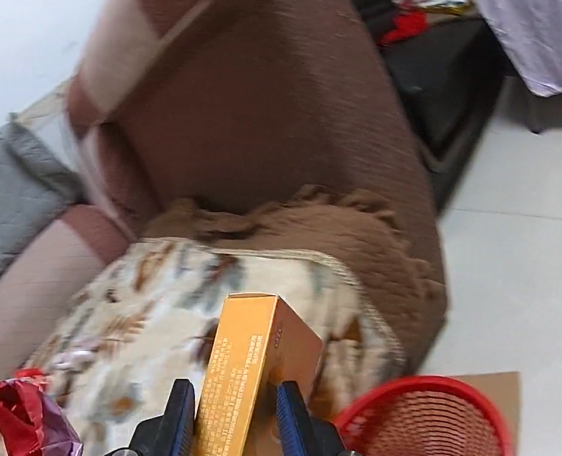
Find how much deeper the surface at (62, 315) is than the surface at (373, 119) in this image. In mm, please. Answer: 322 mm
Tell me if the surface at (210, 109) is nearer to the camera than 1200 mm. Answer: Yes
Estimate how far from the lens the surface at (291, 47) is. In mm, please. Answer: 417 mm
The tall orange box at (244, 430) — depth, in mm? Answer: 95 mm
